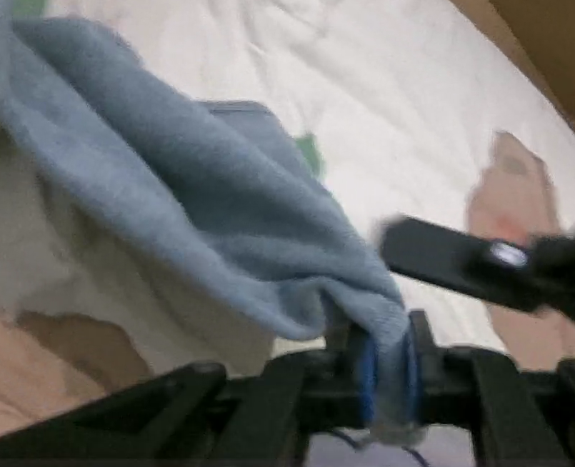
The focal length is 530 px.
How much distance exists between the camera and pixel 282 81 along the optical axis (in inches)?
13.45

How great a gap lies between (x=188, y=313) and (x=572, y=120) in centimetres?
55.4

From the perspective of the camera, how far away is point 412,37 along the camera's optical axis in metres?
0.42

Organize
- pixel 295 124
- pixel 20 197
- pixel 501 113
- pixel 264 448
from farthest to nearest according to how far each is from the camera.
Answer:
pixel 501 113 > pixel 295 124 > pixel 20 197 > pixel 264 448

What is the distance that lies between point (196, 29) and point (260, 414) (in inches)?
11.36

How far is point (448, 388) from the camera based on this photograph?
93 mm

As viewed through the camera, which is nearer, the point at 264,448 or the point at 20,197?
the point at 264,448

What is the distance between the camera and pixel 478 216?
395 mm

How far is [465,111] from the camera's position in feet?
1.42

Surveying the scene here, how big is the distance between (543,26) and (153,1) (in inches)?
19.08

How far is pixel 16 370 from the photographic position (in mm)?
209

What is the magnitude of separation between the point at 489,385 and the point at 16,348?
0.670ft

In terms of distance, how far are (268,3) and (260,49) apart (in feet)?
0.13

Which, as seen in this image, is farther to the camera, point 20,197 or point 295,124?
point 295,124

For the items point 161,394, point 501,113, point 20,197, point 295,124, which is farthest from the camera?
point 501,113

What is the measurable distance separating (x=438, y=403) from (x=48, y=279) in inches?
7.79

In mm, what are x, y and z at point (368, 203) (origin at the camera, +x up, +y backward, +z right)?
(19, -345, 53)

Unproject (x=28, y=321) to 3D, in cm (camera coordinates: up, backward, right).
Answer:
(-4.0, -22.1, -11.9)

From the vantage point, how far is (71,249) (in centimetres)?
24.3

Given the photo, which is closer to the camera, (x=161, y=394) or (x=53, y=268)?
(x=161, y=394)

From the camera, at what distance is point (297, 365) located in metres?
0.10

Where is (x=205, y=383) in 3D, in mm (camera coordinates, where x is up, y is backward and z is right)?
(-26, -92, -15)

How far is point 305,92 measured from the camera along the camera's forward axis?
0.35 m
